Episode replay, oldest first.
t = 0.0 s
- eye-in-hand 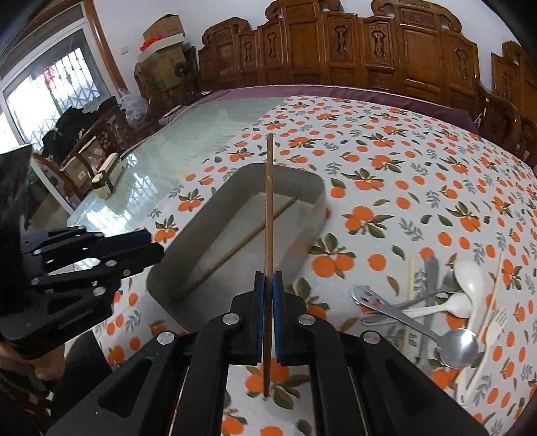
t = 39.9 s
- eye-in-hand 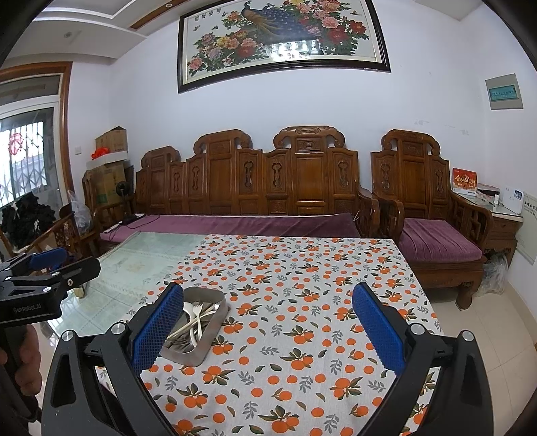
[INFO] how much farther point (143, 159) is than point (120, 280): 1218 mm.
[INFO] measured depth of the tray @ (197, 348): 333 mm.
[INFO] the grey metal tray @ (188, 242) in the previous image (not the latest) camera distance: 232 mm.
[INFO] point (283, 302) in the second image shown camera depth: 519 mm.
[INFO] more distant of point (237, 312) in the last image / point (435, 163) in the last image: Point (435, 163) in the last image.
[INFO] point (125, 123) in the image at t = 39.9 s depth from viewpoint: 1815 mm.
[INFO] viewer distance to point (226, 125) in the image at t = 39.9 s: 1580 mm.
